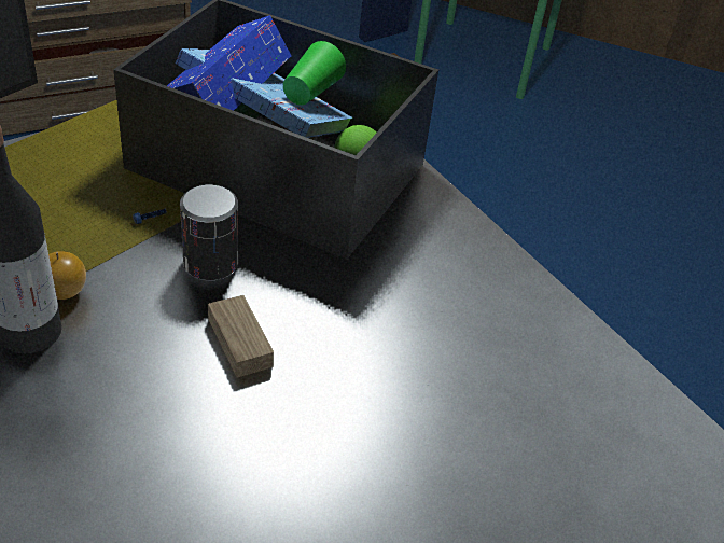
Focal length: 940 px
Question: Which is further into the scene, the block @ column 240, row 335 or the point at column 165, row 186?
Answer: The point at column 165, row 186.

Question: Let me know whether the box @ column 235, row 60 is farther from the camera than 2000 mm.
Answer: Nope.

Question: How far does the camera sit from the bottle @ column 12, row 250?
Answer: Around 1010 mm.

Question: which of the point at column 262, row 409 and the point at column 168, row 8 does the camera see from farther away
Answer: The point at column 168, row 8.

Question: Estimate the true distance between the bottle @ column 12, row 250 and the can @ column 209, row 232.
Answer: Around 254 mm.

